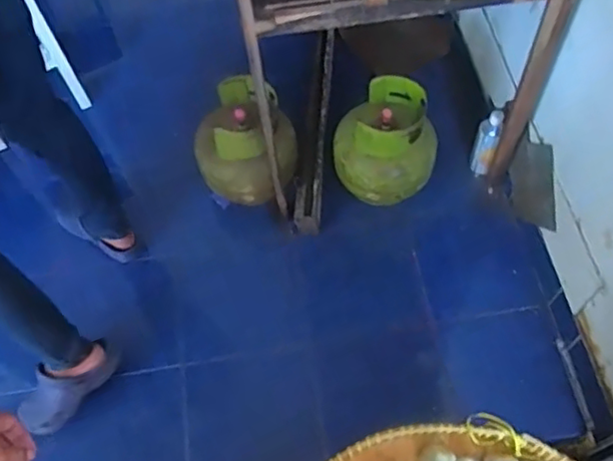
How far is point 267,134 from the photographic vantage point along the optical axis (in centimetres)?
128.4

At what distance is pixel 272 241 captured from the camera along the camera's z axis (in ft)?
5.19

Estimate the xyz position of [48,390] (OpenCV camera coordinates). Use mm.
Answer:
(-533, 330, 1278)

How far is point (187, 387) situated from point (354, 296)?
0.44 m

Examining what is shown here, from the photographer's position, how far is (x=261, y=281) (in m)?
1.55

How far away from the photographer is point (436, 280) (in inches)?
62.65

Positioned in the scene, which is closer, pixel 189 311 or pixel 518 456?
pixel 518 456

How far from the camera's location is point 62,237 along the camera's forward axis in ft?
5.26

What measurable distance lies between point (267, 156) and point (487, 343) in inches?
26.87

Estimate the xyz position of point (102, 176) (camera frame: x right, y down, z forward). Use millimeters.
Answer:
(-581, -153, 1770)

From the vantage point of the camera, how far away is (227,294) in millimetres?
1538

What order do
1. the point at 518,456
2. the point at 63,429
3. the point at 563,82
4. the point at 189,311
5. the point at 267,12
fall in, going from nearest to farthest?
1. the point at 518,456
2. the point at 267,12
3. the point at 563,82
4. the point at 63,429
5. the point at 189,311

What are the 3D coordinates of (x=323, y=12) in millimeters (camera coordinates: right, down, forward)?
(28, -371, 1055)

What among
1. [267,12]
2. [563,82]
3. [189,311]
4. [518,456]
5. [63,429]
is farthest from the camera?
[189,311]

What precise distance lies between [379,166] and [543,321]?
512mm

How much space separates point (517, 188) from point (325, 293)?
1.751 ft

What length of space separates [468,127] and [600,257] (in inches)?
28.14

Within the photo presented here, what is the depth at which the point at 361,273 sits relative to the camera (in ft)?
4.89

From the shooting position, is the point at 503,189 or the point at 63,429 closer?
the point at 63,429

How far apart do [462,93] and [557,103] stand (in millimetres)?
588

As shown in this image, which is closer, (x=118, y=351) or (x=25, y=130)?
(x=118, y=351)

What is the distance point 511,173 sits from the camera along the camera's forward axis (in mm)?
1490

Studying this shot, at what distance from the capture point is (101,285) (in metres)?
1.56
